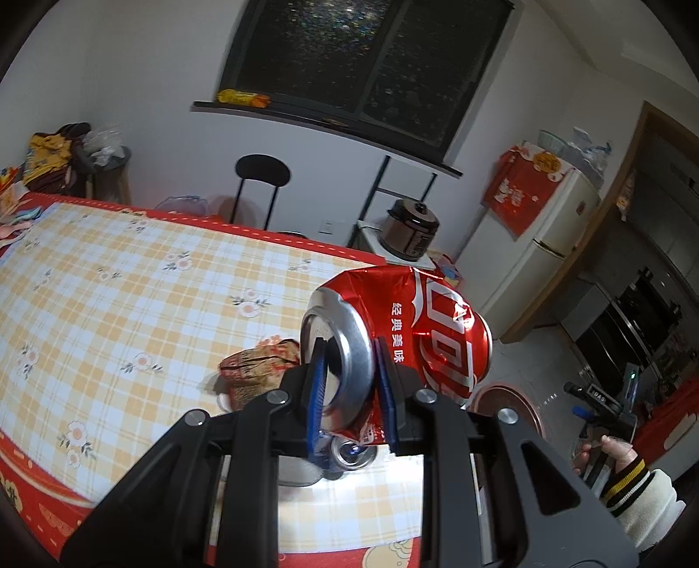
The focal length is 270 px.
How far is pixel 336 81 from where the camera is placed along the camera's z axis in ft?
3.729

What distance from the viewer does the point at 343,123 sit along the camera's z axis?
49.81 inches

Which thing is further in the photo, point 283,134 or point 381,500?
point 283,134

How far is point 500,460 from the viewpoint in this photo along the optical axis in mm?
49

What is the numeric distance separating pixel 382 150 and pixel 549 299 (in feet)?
5.340

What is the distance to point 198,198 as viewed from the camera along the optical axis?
4.097 feet

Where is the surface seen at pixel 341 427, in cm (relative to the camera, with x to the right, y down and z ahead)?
(-0.4, 6.6, 10.7)

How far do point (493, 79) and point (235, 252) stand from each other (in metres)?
1.725

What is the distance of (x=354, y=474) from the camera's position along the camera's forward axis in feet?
0.959

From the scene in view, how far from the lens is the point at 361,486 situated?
0.281 metres

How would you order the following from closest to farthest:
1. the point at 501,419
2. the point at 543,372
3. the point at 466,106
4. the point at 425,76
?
the point at 501,419 → the point at 425,76 → the point at 466,106 → the point at 543,372

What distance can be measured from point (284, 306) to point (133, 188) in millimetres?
1324

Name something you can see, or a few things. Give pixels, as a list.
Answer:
- crushed can (393, 345)

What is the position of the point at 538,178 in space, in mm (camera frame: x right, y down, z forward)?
(1116, -601, 1226)

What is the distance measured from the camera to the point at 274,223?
4.954 feet

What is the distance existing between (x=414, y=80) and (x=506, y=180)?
0.857 metres

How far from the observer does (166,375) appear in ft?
0.987

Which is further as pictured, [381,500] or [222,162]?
[222,162]
